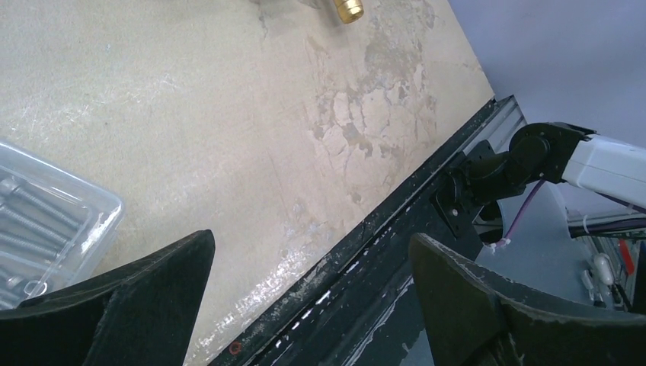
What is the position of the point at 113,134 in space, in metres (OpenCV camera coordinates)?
(-0.155, -0.036, 0.236)

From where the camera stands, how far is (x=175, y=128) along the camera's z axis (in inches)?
10.35

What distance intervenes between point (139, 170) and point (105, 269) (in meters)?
0.07

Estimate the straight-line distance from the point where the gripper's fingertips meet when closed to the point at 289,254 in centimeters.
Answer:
15.7

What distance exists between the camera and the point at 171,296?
0.11 m

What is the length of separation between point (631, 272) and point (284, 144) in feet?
3.34

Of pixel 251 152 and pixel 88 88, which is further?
pixel 251 152

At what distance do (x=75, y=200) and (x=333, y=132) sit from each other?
0.788ft

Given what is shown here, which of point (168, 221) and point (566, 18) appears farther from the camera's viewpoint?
point (566, 18)

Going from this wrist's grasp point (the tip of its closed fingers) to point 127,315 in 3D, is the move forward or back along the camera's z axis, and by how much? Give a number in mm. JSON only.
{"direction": "back", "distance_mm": 64}

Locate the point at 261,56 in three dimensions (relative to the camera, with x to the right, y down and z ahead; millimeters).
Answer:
(-66, -128, 330)

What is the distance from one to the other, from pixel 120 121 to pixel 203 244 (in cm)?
16.2

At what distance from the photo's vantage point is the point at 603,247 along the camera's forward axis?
767 mm

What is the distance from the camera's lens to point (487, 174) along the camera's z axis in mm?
439

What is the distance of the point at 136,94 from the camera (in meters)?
0.25

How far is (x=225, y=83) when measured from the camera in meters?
0.30

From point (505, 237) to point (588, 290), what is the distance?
11.89 inches

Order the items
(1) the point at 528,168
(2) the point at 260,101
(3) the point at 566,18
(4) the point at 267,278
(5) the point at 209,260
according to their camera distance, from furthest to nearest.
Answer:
(3) the point at 566,18 > (1) the point at 528,168 > (2) the point at 260,101 > (4) the point at 267,278 > (5) the point at 209,260

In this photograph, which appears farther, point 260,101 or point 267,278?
point 260,101

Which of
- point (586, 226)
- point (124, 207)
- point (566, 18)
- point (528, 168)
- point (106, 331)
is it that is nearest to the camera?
point (106, 331)

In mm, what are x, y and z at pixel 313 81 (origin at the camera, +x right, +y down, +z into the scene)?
(-15, -113, 363)

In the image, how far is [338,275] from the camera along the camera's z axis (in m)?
0.32

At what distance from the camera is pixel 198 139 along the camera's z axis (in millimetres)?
272

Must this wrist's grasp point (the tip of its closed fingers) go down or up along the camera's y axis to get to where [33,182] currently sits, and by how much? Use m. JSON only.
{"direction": "up", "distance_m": 0.026}

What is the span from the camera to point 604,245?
2.543 feet

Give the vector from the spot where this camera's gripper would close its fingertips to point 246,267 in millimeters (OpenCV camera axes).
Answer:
(-60, 44, 123)

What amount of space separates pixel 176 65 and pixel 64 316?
257mm
